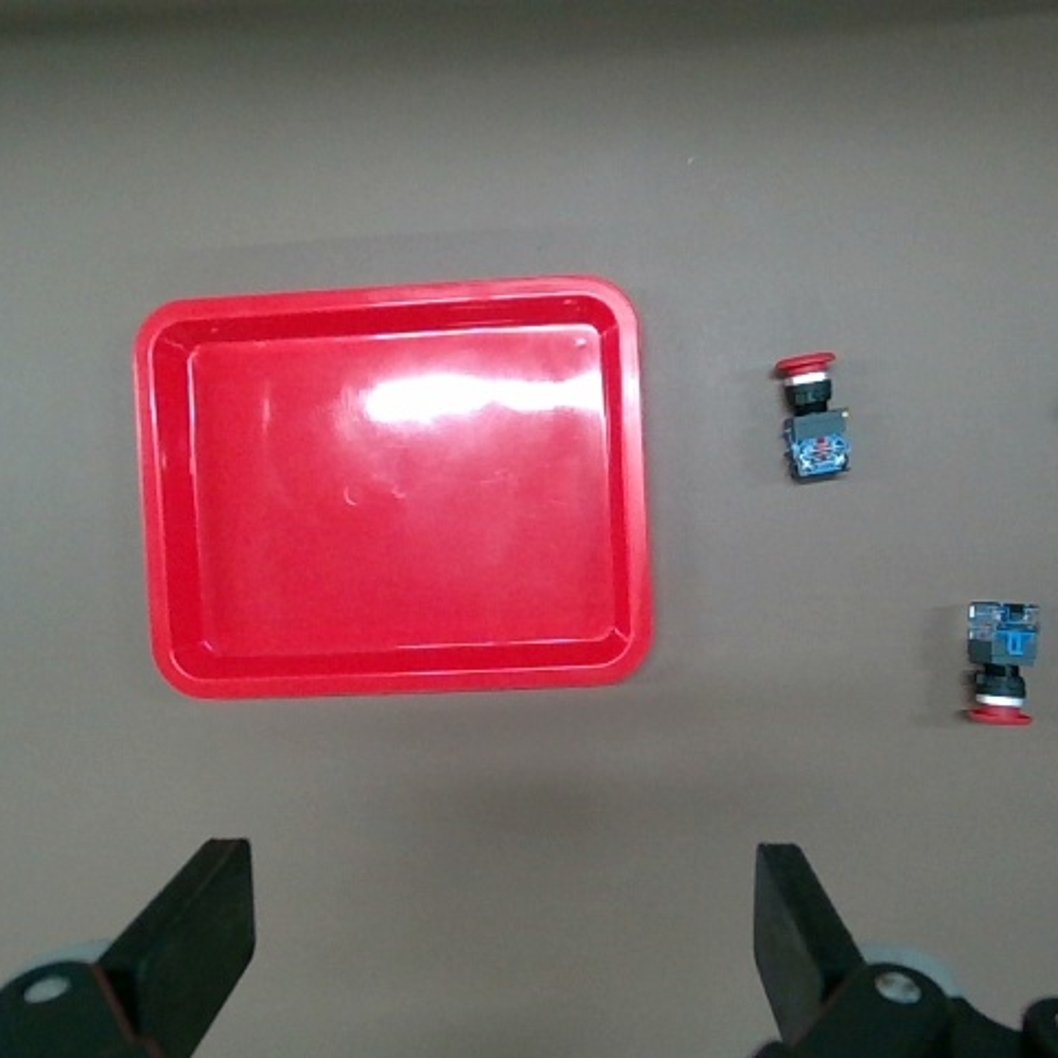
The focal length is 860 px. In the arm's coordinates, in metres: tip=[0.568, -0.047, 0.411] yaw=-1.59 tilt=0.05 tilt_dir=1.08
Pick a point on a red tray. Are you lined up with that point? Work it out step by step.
Red tray: at (393, 479)
Going straight down, the gripper lands at: (576, 591)
Error right in the picture ≈ -0.123 m
Error up in the picture ≈ 0.078 m
Picture right, in the arm's axes = (cos(yaw), sin(yaw)) = (cos(-1.59), sin(-1.59)) = (-0.019, -1.000)
Picture up, in the arm's axes = (-sin(yaw), cos(yaw)) = (1.000, -0.019)
Move = error right * picture right + error up * picture up = -0.123 * (-0.019, -1.000) + 0.078 * (1.000, -0.019) = (0.080, 0.122) m
New position = tip + move = (0.568, -0.047) + (0.080, 0.122) = (0.648, 0.075) m
Distance to move = sqrt(0.080^2 + 0.122^2) = 0.146 m
Lined up (within 0.02 m)? 0.146 >= 0.02, so no
